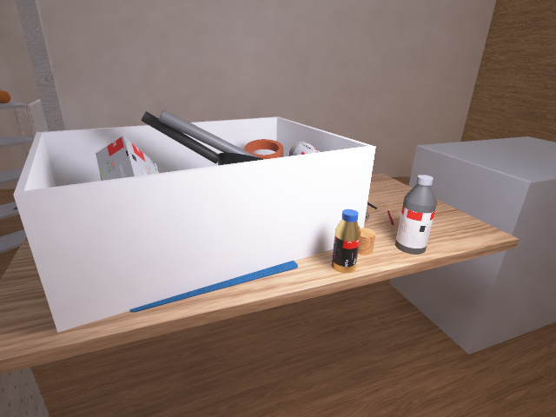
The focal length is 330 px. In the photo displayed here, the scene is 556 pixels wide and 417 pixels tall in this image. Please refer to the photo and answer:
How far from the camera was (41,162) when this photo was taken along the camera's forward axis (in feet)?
2.012

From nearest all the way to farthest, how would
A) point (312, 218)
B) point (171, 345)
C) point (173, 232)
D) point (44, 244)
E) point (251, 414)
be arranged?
1. point (44, 244)
2. point (173, 232)
3. point (312, 218)
4. point (251, 414)
5. point (171, 345)

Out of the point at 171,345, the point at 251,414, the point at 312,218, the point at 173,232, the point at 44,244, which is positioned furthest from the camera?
the point at 171,345

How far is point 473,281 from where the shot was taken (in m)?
1.365

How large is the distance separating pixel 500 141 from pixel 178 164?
5.311ft

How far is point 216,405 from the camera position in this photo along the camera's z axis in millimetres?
1199

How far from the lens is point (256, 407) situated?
1.194 metres

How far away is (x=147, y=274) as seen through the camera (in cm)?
53.3

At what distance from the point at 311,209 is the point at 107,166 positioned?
1.255 ft

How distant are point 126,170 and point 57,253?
0.176 m

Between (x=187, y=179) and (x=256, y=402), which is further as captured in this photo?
(x=256, y=402)

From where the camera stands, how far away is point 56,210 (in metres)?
0.434

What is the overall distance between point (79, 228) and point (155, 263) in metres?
0.124

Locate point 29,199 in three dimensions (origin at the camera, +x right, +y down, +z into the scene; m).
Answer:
(-0.309, -0.011, 0.414)

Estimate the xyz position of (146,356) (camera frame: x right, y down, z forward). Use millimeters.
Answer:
(-545, 614, 1383)

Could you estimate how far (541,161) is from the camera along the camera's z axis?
1354mm

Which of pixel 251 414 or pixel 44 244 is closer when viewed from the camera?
pixel 44 244

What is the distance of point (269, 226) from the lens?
62.1 centimetres

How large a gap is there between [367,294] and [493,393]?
2.174 feet

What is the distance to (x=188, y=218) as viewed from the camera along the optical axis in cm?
53.2

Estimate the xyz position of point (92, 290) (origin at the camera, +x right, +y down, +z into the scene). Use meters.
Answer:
(-0.276, 0.122, 0.498)

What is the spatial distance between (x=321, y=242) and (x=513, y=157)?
3.812 feet

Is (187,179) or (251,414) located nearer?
(187,179)
